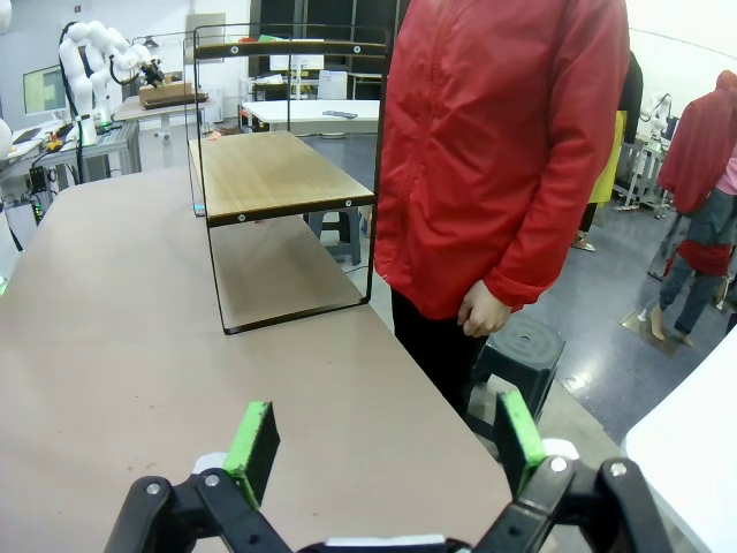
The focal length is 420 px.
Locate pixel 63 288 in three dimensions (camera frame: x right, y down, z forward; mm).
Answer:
(-506, 0, 554)

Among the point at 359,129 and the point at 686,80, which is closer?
the point at 359,129

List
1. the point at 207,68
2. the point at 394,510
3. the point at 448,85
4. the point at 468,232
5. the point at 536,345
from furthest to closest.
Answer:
the point at 207,68
the point at 536,345
the point at 468,232
the point at 448,85
the point at 394,510

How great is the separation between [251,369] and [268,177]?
0.253 m

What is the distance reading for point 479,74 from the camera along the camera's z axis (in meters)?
0.502

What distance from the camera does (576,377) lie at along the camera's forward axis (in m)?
1.550

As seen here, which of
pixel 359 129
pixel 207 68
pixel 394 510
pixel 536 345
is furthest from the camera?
pixel 207 68

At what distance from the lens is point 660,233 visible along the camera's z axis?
3.097 m

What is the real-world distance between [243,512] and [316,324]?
45.7 cm

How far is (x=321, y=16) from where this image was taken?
627.1 centimetres

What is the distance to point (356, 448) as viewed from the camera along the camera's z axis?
381 mm

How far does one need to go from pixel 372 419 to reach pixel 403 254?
15.65 inches

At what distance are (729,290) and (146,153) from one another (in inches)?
190.49

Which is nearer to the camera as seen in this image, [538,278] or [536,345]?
[538,278]

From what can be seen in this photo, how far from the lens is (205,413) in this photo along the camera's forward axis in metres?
0.398

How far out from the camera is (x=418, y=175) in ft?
2.189

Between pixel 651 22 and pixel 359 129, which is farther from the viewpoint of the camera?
pixel 651 22

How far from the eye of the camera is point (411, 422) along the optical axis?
415mm

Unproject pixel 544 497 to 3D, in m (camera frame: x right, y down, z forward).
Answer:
(0.040, 0.048, 0.081)

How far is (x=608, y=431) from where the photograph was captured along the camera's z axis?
51.27 inches

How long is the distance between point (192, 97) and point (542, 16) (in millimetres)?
2313

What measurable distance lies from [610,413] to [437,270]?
120.7 cm

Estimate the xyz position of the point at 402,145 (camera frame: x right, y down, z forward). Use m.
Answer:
(0.056, -0.248, 0.689)
